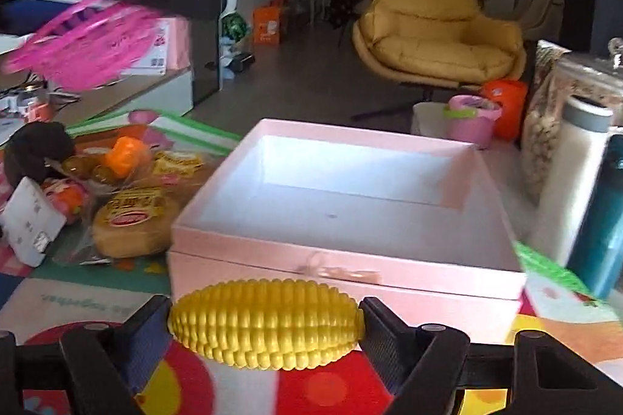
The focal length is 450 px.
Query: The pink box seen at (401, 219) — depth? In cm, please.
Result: That's 37.6 cm.
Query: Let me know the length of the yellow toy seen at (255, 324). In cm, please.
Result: My estimate is 5.3 cm.
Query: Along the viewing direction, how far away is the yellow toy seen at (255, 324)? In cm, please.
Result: Roughly 11.4 cm.
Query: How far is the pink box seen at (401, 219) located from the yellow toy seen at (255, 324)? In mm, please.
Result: Around 288 mm, point to point.
